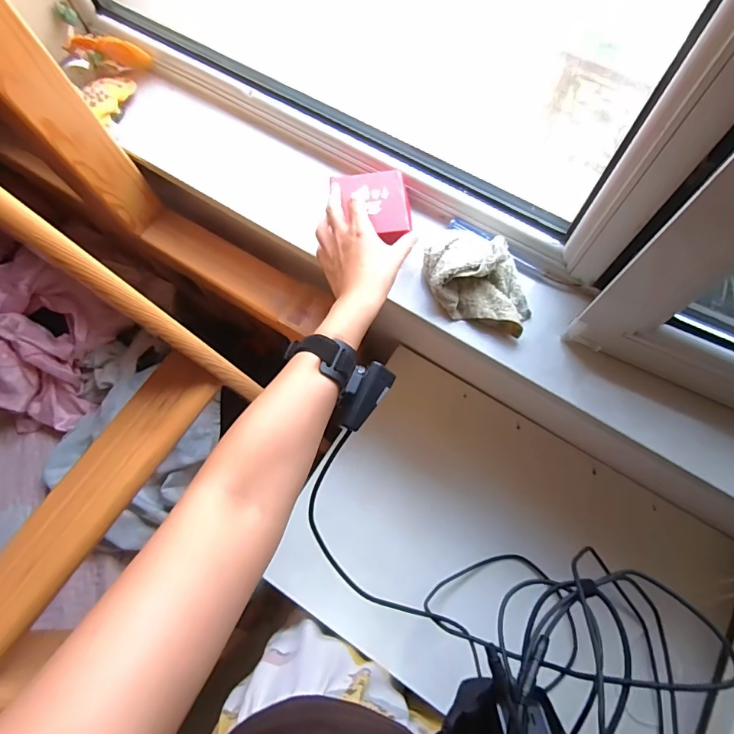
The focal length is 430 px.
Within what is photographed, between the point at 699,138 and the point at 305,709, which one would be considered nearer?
the point at 699,138

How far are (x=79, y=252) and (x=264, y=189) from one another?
18.52 inches

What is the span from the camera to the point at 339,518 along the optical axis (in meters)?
0.656

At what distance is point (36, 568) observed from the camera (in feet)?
1.521

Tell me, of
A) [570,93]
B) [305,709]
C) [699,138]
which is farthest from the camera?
[570,93]

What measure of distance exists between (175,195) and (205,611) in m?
0.567

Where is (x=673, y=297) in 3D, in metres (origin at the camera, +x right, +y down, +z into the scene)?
(0.262, -0.060, 0.346)

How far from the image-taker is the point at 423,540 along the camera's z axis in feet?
2.135

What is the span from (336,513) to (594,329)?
17.42 inches

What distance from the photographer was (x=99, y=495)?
48.4 centimetres

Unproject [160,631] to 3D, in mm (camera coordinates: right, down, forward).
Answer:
(-100, 129, 223)

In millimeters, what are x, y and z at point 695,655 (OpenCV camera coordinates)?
(429, 374, 546)

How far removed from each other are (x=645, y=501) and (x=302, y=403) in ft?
1.846

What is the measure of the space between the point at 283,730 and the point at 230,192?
73.1 centimetres

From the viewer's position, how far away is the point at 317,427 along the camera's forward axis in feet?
1.200

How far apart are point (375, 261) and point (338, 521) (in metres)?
0.407

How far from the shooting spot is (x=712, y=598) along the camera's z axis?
58.2cm

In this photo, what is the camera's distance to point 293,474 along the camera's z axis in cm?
34.1

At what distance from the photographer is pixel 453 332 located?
0.494 meters

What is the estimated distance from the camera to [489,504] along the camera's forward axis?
2.138 feet

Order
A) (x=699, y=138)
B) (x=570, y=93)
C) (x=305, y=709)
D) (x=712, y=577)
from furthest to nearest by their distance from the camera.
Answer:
(x=570, y=93)
(x=712, y=577)
(x=305, y=709)
(x=699, y=138)

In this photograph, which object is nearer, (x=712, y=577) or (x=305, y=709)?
(x=305, y=709)
